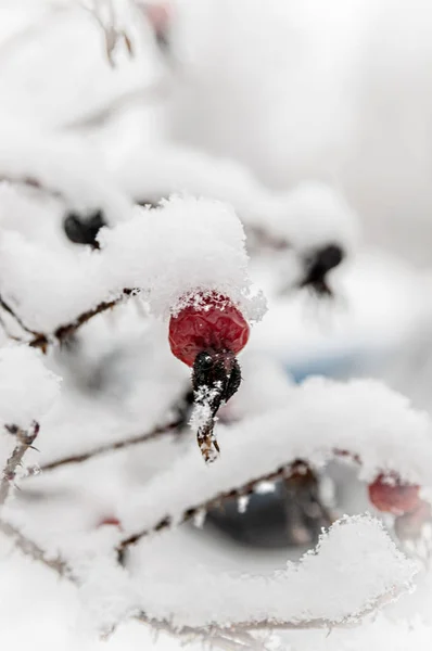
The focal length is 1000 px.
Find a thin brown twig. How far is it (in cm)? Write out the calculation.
Pixel: (224, 497)
Opposite edges: (117, 547), (356, 456)
Apparent size = √((356 − 117)² + (547 − 456)²) = 256 px
Physical size ≈ 4.9 cm
Depth = focal length × physical size ÷ apparent size = 1000 × 4.9 ÷ 256 = 19.1 cm
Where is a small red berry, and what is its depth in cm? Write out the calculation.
Pixel: (208, 358)
Opposite edges: (208, 295), (208, 460)
Apparent size = 460 − 295 = 165 px
Physical size ≈ 2.5 cm
Depth = focal length × physical size ÷ apparent size = 1000 × 2.5 ÷ 165 = 15.2 cm
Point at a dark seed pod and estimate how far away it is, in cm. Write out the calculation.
Pixel: (321, 268)
Opposite edges: (312, 289), (334, 244)
Apparent size = √((334 − 312)² + (289 − 244)²) = 50 px
Physical size ≈ 1.3 cm
Depth = focal length × physical size ÷ apparent size = 1000 × 1.3 ÷ 50 = 26.0 cm
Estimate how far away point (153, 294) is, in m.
0.15
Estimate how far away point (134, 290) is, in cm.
15.9
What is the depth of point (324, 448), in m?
0.19
